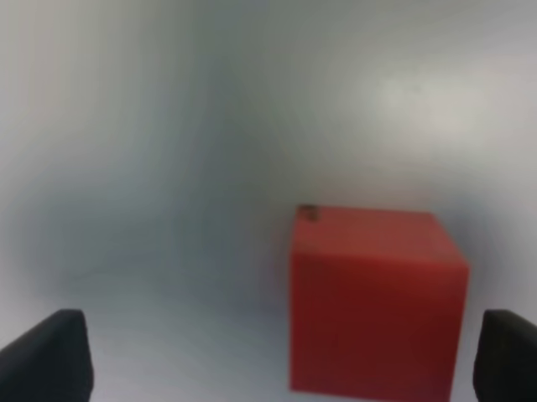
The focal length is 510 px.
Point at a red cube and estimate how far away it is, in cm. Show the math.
Pixel: (373, 306)
Endpoints: (290, 299), (464, 311)
Size in pixels = √((464 − 290)² + (311 − 299)²) = 174 px
Actual size ≈ 3.9 cm
Distance = focal length × actual size / size in pixels = 510 × 3.9 / 174 = 11.4 cm
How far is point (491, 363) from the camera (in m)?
0.116
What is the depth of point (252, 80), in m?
0.141
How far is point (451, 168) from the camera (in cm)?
13.9
